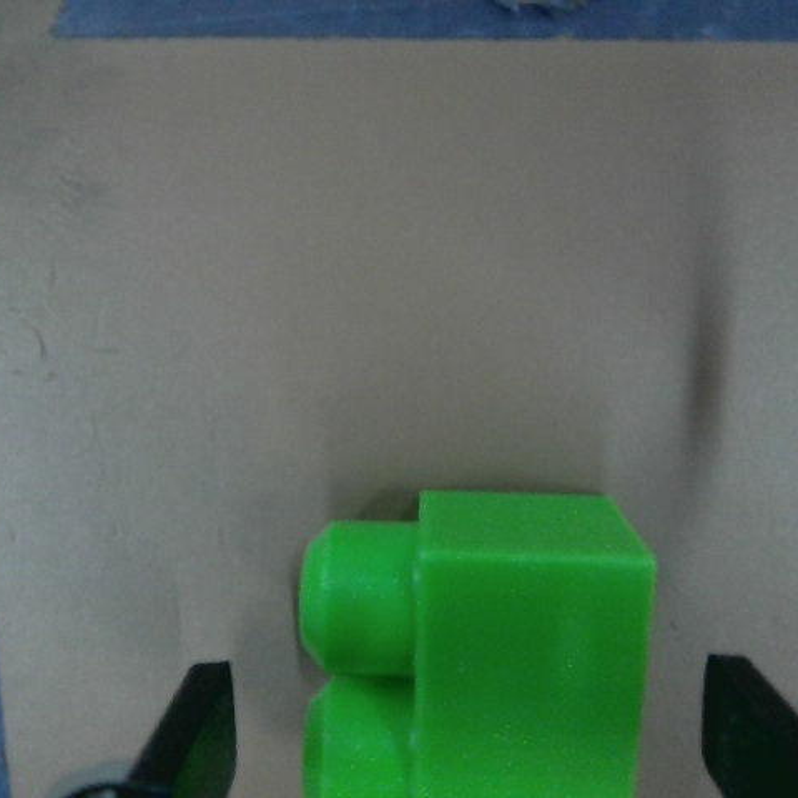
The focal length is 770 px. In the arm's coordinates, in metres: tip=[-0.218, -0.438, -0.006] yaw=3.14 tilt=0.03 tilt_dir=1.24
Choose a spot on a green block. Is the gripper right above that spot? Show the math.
Green block: at (479, 630)
Spot straight below the gripper: (464, 677)
Error right in the image ≈ 0.001 m
Error up in the image ≈ 0.026 m
Image right, in the arm's axes = (cos(yaw), sin(yaw)) = (cos(3.14), sin(3.14)) = (-1.000, 0.002)
Image up, in the arm's axes = (-sin(yaw), cos(yaw)) = (-0.002, -1.000)
Move = error right * image right + error up * image up = 0.001 * (-1.000, 0.002) + 0.026 * (-0.002, -1.000) = (-0.001, -0.026) m
Target = tip + move = (-0.218, -0.438) + (-0.001, -0.026) = (-0.219, -0.464) m
Distance to move = sqrt((-0.001)^2 + (-0.026)^2) = 0.026 m
Lined up (within 0.02 m)? 0.026 >= 0.02, so no
